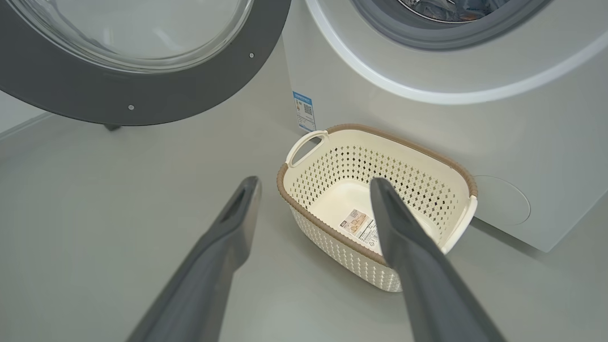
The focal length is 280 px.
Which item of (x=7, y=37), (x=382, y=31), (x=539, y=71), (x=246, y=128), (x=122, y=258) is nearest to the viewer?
(x=7, y=37)

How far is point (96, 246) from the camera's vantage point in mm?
548

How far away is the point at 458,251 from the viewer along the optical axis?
46.9cm

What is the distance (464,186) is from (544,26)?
0.715 feet

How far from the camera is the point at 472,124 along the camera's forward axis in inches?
14.97

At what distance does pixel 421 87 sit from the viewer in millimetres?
414

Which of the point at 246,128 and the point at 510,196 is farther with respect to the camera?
the point at 246,128

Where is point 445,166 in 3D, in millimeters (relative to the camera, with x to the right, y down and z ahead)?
(220, -7, 434)

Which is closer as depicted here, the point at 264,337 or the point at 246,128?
the point at 264,337

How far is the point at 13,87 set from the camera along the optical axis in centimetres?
26.6

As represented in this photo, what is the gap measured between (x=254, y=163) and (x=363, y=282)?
36.1 cm

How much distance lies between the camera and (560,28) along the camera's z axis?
0.269 m

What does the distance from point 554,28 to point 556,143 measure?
5.21 inches

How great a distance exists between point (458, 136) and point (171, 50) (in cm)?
41.2

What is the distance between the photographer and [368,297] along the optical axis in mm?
434

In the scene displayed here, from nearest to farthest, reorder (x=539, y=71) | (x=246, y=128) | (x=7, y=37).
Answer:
(x=7, y=37)
(x=539, y=71)
(x=246, y=128)

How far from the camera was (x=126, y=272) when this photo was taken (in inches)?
19.85

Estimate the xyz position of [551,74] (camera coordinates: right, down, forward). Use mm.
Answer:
(268, -104, 290)

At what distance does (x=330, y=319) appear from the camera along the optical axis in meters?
0.420

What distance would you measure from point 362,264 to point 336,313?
9.9 cm

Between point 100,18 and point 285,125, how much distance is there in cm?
50.0

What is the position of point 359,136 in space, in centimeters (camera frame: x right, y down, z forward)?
(10.2, -6.5, 51.7)

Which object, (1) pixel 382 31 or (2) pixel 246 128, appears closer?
(1) pixel 382 31
